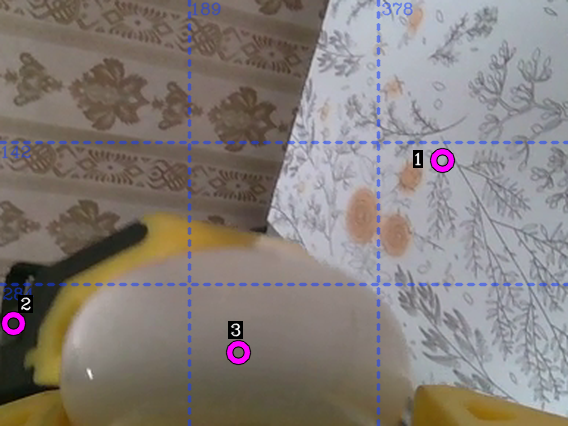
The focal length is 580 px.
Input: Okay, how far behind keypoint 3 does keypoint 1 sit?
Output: approx. 28.2 centimeters
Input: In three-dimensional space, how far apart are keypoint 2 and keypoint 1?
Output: approx. 27.2 centimeters
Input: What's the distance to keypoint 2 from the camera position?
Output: approx. 13.3 centimeters
